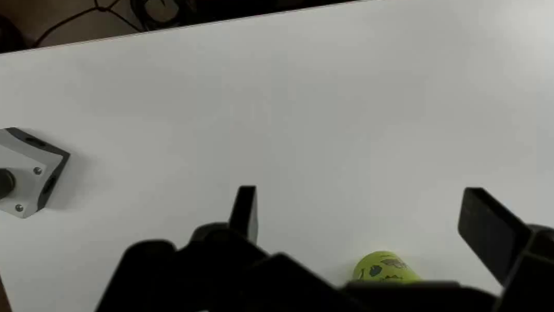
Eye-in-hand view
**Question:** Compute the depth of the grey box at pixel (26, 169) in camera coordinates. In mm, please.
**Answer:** About 438 millimetres from the camera.

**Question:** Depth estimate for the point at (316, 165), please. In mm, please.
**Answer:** Depth: 519 millimetres.

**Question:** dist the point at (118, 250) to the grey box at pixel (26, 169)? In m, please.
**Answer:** They're about 0.151 metres apart.

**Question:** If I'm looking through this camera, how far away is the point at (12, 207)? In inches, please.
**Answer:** Somewhere near 17.7 inches.

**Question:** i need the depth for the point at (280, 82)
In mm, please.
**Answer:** It's roughly 495 millimetres from the lens.

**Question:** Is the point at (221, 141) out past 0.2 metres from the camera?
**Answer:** yes

